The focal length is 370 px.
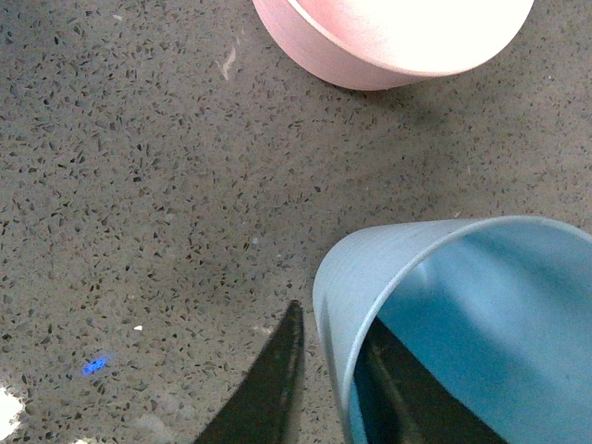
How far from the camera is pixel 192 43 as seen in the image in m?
0.15

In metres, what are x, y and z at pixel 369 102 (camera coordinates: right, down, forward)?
(0.034, -0.058, 0.170)

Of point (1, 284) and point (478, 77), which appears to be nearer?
point (1, 284)

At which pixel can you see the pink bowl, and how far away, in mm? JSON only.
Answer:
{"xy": [399, 38], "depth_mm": 166}

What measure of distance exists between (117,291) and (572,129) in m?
0.25

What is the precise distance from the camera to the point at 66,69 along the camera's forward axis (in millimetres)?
133

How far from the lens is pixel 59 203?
13.0 centimetres

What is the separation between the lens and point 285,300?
154 mm

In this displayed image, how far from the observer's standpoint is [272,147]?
155mm

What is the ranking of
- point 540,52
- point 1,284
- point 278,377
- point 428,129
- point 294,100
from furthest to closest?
point 540,52
point 428,129
point 294,100
point 1,284
point 278,377

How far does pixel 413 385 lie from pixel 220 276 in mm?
95

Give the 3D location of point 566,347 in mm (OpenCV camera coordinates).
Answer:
(75, 34, 101)

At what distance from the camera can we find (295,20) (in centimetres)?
12.1

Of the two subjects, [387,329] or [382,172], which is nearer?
[387,329]

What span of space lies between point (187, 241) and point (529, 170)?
0.599 ft

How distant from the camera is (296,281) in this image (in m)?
0.16

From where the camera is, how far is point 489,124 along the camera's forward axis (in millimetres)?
192

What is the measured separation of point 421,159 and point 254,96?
8.4 cm
